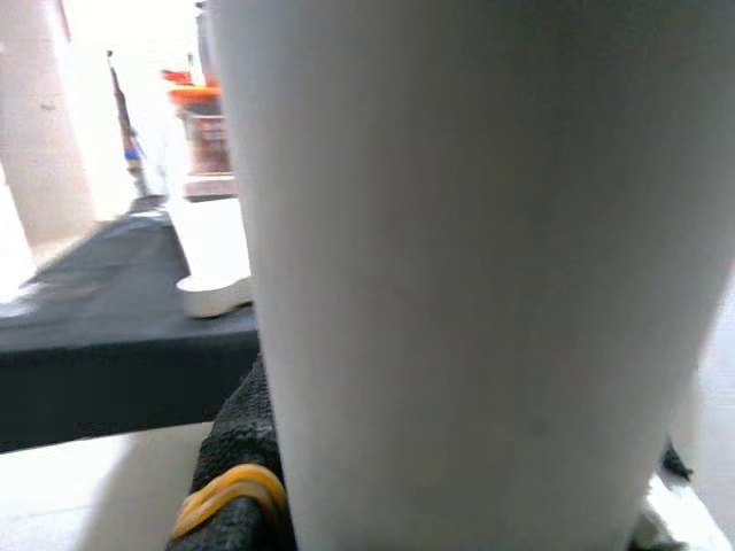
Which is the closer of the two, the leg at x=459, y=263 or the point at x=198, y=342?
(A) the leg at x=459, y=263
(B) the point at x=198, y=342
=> A
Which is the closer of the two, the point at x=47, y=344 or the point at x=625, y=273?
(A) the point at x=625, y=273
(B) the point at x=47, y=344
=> A
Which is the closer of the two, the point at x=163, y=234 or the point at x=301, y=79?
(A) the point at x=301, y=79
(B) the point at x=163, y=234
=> A
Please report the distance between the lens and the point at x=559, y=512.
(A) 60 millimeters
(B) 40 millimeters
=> A
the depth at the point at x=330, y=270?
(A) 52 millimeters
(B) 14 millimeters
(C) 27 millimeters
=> A
